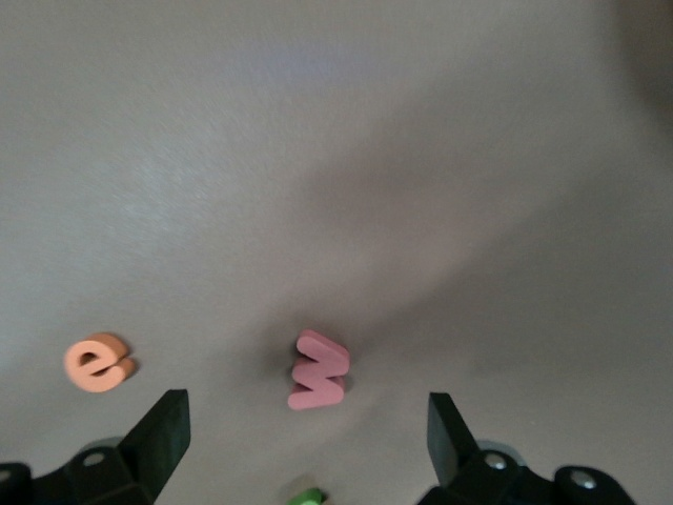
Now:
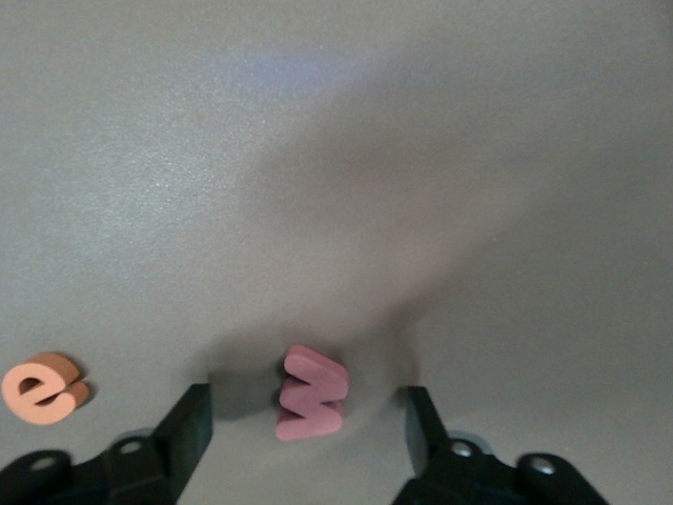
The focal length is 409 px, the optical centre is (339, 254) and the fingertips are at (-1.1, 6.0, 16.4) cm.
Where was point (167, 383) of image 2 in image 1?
[199, 361]
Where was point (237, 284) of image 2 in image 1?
[259, 278]
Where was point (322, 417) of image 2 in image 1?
[327, 389]
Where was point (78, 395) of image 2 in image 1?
[125, 368]
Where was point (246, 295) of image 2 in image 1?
[266, 287]
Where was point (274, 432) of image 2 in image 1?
[287, 402]
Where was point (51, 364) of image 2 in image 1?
[105, 342]
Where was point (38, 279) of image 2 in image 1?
[98, 272]
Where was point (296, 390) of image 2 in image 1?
[306, 367]
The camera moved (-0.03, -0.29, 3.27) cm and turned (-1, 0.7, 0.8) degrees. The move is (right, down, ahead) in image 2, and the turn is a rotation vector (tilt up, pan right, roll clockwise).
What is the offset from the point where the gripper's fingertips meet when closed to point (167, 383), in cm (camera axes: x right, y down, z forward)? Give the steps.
In image 1: (199, 361)
Lens distortion: small
With the camera's turn undone = (199, 361) rotated by (1, -0.7, -0.8) degrees = (195, 356)
Shift in x = 195 - 167 = 28 px
Pixels from centre = 195 - 339 = -144 px
Depth = (focal length · move right - pixels from centre · move ahead) / shift = (409 · (-0.03) - (-144) · 3.27) / 28 = (-12.27 - (-470.88)) / 28 = 458.61 / 28 = 16.4 cm
Right of the camera = (x - centre x) · depth / focal length = (167 - 339) · 16.4 / 409 = -6.9 cm
Down from the camera = (y - centre y) · depth / focal length = (383 - 254) · 16.4 / 409 = 5.2 cm
Offset = (right, down, depth) - fingertips = (-6.9, 5.2, 16.4) - (-1.1, 6.0, 16.4) = (-5.8, -0.8, 0.0) cm
Between the fingers? no
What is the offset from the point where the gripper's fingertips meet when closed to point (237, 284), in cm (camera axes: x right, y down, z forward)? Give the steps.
In image 1: (259, 278)
Lens distortion: small
With the camera's turn undone = (259, 278) rotated by (1, -0.7, -0.8) degrees = (254, 272)
Shift in x = 254 - 237 = 17 px
Pixels from centre = 254 - 339 = -85 px
Depth = (focal length · move right - pixels from centre · move ahead) / shift = (409 · (-0.03) - (-85) · 3.27) / 17 = (-12.27 - (-277.95)) / 17 = 265.68 / 17 = 15.6 cm
Right of the camera = (x - centre x) · depth / focal length = (237 - 339) · 15.6 / 409 = -3.9 cm
Down from the camera = (y - centre y) · depth / focal length = (284 - 254) · 15.6 / 409 = 1.1 cm
Offset = (right, down, depth) - fingertips = (-3.9, 1.1, 15.6) - (-1.1, 6.0, 16.4) = (-2.8, -4.9, -0.8) cm
Between the fingers? no
